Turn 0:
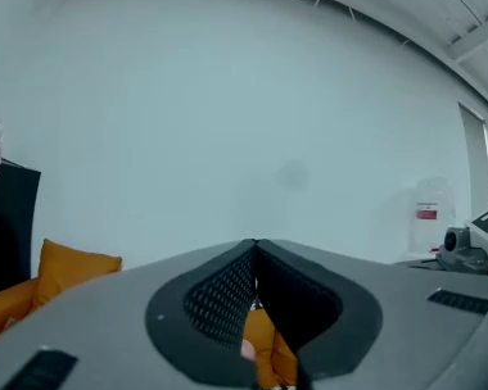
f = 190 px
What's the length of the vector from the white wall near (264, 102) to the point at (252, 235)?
about 69.6 centimeters
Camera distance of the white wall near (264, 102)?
about 96.6 centimeters
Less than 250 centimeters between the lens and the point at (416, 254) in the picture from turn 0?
yes
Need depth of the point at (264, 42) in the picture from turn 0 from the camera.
about 96.6 centimeters
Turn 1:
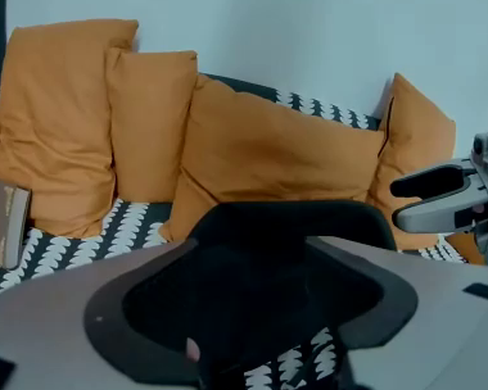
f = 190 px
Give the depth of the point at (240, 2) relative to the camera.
about 30.7 centimeters
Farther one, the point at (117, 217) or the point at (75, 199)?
the point at (117, 217)
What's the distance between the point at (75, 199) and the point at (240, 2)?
about 57.1 centimeters
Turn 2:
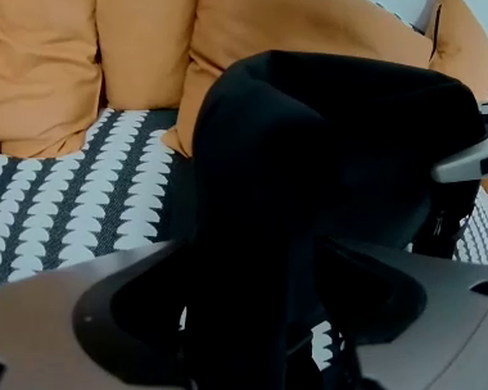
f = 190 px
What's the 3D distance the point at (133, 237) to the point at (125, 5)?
about 30.8 centimeters
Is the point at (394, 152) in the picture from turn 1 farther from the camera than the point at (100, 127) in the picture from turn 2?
yes
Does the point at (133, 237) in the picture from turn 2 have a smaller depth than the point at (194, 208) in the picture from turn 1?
yes
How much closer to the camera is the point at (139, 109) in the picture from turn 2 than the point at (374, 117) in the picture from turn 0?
80.2 centimeters
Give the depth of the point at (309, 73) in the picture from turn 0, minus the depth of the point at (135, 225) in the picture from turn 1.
61.4 centimeters
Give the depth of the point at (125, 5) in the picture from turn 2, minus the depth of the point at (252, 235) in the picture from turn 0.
-78.7 centimeters
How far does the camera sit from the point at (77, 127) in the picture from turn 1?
about 31.2 centimeters
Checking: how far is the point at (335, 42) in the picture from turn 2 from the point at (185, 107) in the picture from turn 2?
about 24.4 centimeters
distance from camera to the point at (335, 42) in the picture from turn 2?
about 20.3 centimeters
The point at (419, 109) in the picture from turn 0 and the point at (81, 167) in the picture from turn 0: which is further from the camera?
the point at (419, 109) in the picture from turn 0
